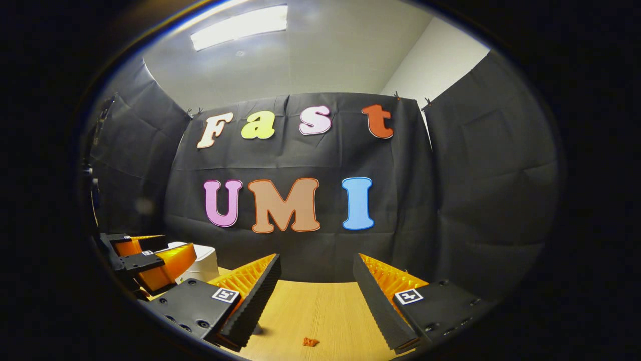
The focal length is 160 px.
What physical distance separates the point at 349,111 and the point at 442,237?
108.2 centimetres

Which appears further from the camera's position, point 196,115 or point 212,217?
point 196,115

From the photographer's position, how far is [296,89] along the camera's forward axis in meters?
1.757

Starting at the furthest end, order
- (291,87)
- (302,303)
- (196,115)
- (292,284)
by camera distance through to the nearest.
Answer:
(291,87)
(196,115)
(292,284)
(302,303)

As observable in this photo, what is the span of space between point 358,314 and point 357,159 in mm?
858

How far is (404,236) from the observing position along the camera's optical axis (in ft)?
2.572

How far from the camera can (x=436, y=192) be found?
81.8 cm

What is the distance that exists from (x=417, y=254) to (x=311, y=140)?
97.8 centimetres

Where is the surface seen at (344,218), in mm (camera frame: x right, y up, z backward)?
(137, -123, -812)

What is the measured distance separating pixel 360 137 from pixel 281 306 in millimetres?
1076

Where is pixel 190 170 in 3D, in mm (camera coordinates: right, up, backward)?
(-875, 207, -874)

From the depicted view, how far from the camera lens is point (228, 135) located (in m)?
0.914

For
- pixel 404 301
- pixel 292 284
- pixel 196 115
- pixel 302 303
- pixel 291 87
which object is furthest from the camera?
pixel 291 87

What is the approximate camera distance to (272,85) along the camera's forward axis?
163.7 centimetres

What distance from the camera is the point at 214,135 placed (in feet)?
3.019

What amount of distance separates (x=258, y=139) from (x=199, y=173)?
1.546 ft

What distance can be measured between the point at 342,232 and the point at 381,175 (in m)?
0.406

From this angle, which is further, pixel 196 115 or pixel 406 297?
pixel 196 115

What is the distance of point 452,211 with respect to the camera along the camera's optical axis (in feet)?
2.352

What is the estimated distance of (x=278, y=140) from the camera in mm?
905

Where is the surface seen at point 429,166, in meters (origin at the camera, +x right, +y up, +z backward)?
(0.706, 0.217, -0.846)

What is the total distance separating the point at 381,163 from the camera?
86.1cm

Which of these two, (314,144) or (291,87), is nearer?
(314,144)
